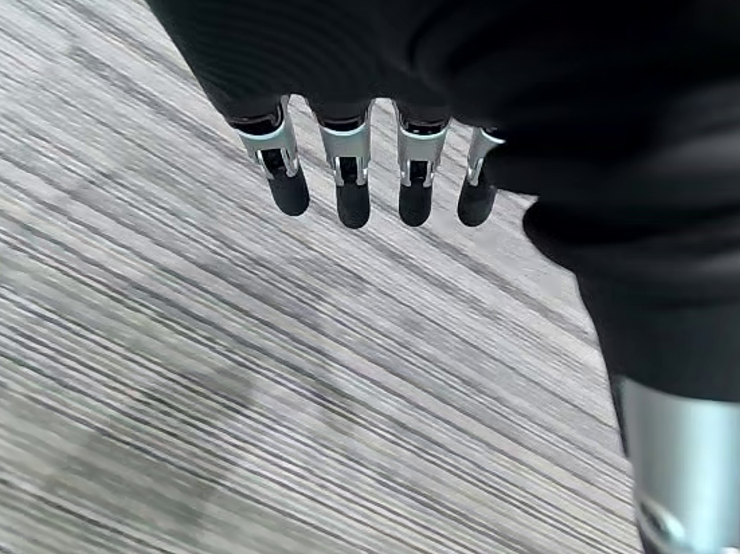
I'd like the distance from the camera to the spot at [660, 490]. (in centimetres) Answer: 6.9
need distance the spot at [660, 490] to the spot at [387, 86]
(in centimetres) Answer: 8.7
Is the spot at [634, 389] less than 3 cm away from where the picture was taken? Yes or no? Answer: No.
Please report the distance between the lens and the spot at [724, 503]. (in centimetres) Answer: 6.4
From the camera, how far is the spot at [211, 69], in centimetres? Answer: 8.1
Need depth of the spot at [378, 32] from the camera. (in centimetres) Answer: 6.5
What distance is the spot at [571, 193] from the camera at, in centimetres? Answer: 5.6
